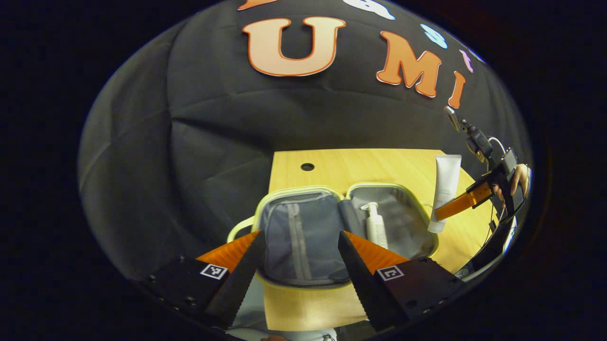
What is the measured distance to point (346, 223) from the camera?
1.064 ft

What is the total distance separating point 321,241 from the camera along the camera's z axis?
31.7 centimetres

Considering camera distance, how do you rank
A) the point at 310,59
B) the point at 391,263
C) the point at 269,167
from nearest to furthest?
the point at 391,263 < the point at 310,59 < the point at 269,167

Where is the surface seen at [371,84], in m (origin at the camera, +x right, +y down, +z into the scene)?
(0.264, -0.391, 0.446)

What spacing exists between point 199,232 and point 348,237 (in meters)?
0.765

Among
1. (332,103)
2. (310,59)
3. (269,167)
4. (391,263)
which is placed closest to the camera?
(391,263)

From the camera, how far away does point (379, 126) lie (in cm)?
61.2

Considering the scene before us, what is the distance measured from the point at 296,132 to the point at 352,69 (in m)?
0.378

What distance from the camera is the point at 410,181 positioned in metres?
0.550

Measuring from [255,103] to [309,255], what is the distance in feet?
1.884

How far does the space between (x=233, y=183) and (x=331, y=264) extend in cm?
59.5

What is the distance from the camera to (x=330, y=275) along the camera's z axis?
24.3 cm

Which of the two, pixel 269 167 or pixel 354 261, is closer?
pixel 354 261

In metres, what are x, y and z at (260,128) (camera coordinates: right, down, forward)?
(-0.175, -0.214, 0.580)

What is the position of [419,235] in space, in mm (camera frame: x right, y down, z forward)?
(326, 195, 294)

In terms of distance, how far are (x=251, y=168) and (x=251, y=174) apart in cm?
3.9

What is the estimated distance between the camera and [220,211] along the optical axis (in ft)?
2.139

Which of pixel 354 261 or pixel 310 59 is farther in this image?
pixel 310 59

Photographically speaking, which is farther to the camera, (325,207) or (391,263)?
(325,207)

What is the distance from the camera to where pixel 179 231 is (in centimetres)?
47.9

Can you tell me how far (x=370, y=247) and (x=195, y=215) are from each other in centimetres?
73.5

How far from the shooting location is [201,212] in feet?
1.910

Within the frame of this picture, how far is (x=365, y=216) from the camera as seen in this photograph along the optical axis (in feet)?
1.277
